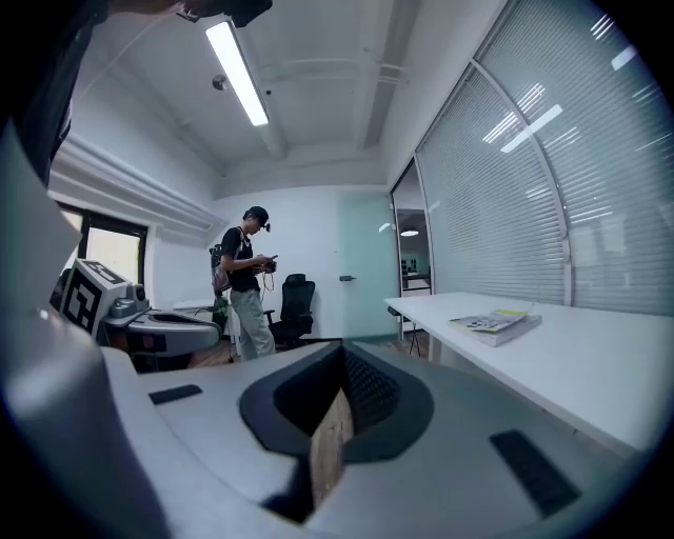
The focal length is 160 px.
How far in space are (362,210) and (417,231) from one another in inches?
37.20

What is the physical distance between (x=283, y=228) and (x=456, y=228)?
199.8 centimetres

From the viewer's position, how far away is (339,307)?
212.1cm

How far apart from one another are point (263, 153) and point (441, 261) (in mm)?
2961

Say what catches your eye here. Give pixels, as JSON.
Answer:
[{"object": "book", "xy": [495, 322]}]

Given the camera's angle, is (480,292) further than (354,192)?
No

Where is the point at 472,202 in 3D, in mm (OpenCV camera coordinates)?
(842, -401, 800)

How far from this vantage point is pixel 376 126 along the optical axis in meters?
1.93

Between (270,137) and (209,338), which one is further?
(270,137)

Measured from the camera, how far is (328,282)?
211.9 centimetres

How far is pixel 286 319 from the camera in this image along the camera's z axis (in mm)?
1893

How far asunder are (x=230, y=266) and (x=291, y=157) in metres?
2.08

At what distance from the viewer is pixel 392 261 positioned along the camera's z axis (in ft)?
7.04

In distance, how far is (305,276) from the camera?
6.923 ft

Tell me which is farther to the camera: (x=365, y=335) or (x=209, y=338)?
(x=365, y=335)

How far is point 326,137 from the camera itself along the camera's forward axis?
6.958ft

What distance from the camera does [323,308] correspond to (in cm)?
211.1

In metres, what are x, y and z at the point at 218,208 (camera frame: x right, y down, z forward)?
(-1.970, -0.921, 2.135)
